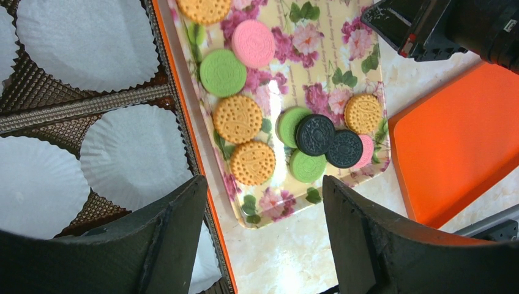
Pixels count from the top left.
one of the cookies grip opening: 2 inches.
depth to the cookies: 10 inches.
